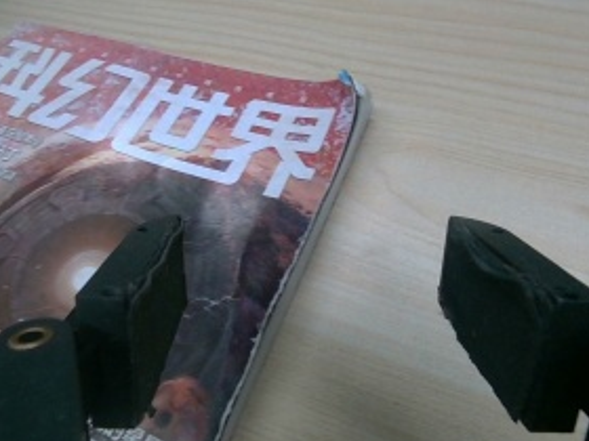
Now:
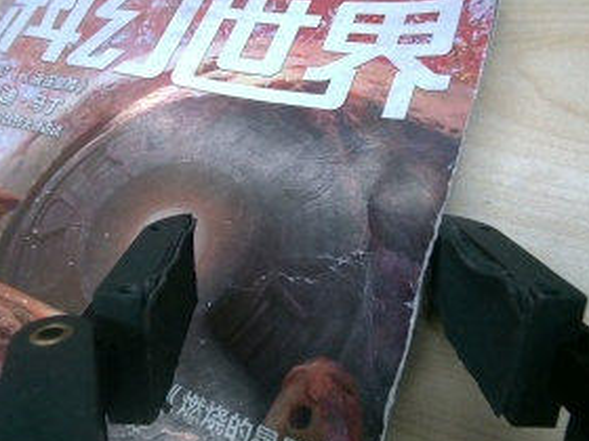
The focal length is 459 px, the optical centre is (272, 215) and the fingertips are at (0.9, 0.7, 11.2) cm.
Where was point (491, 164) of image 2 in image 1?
[343, 238]
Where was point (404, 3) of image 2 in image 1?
[296, 107]
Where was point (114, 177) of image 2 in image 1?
[52, 220]
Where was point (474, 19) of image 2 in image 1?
[337, 129]
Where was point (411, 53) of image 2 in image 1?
[292, 148]
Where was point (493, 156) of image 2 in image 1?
[346, 231]
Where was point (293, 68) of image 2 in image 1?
[206, 147]
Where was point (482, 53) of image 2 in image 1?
[338, 156]
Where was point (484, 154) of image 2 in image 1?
[340, 229]
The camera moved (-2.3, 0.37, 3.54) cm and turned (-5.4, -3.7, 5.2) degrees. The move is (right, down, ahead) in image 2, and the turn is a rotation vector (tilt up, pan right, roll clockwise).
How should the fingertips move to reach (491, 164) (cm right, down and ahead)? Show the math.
Match in image 1: (343, 238)
Lens distortion: small
Without the rotation = (343, 238) rotated by (5.4, 3.7, -5.2) degrees = (374, 187)
Disparity in x = 374 - 491 = -117 px
Pixels from centre = 374 - 272 = 102 px
Depth = (focal length * move right - pixels from centre * move ahead) / disparity = (459 * (-2.3) - 102 * 3.54) / (-117) = (-1055.7 - 361.08) / (-117) = -1416.78 / (-117) = 12.1 cm
Right of the camera = (x - centre x) * depth / focal length = (491 - 272) * 12.1 / 459 = 5.8 cm
Down from the camera = (y - centre y) * depth / focal length = (164 - 215) * 12.1 / 459 = -1.3 cm
From the fingertips = (right, down, depth) - fingertips = (5.8, -1.3, 12.1) - (0.9, 0.7, 11.2) = (4.9, -2.0, 0.9) cm
If I closed now, would that point be between the fingertips? maybe
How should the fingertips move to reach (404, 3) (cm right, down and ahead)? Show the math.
Match in image 1: (296, 107)
Lens distortion: small
Without the rotation = (296, 107) rotated by (5.4, 3.7, -5.2) degrees = (315, 56)
Disparity in x = 315 - 404 = -89 px
Pixels from centre = 315 - 272 = 43 px
Depth = (focal length * move right - pixels from centre * move ahead) / disparity = (459 * (-2.3) - 43 * 3.54) / (-89) = (-1055.7 - 152.22) / (-89) = -1207.92 / (-89) = 13.6 cm
Right of the camera = (x - centre x) * depth / focal length = (404 - 272) * 13.6 / 459 = 3.9 cm
Down from the camera = (y - centre y) * depth / focal length = (3 - 215) * 13.6 / 459 = -6.3 cm
From the fingertips = (right, down, depth) - fingertips = (3.9, -6.3, 13.6) - (0.9, 0.7, 11.2) = (3.0, -7.0, 2.4) cm
If I closed now, would that point be between the fingertips? no
